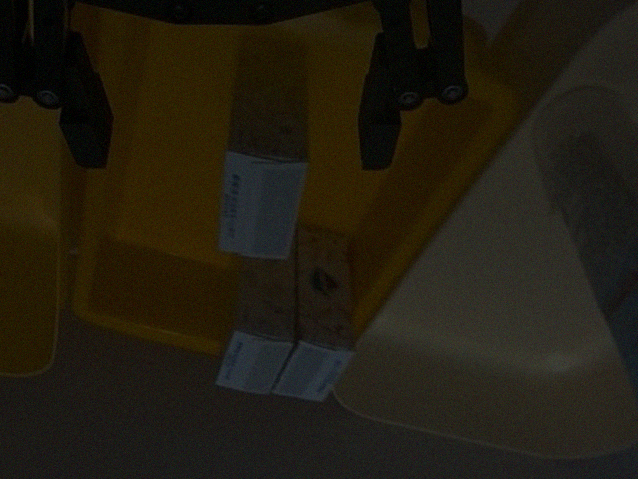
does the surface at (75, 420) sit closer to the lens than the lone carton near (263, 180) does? no
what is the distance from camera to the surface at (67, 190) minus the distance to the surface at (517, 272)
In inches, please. -7.5
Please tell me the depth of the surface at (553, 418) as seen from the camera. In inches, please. 19.9
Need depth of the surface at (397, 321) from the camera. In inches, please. 19.4
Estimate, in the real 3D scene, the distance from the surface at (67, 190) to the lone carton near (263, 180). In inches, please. 3.5
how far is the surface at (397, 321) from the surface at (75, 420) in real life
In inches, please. 10.1
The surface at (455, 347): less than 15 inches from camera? no
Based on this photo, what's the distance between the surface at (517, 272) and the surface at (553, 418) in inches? 5.6
